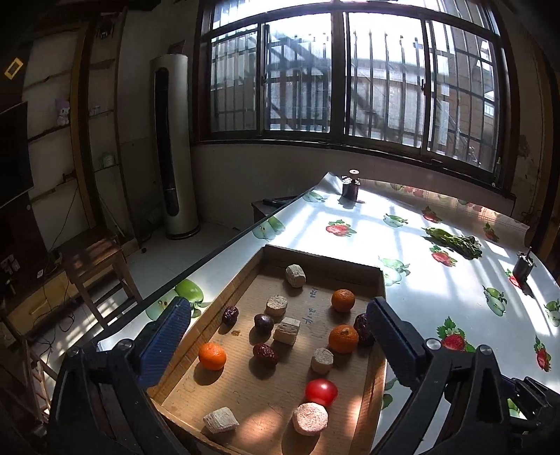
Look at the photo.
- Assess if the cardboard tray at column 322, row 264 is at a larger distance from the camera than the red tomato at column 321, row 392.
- yep
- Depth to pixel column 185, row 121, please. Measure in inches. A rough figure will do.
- Its depth is about 62 in.
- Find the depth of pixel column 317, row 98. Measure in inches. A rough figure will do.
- About 52 in from the camera.
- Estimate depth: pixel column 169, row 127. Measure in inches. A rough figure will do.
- The camera is 57 in from pixel column 169, row 127.
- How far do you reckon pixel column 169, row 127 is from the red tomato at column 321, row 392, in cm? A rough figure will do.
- They're about 190 cm apart.
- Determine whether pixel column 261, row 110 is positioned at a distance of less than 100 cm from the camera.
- nope
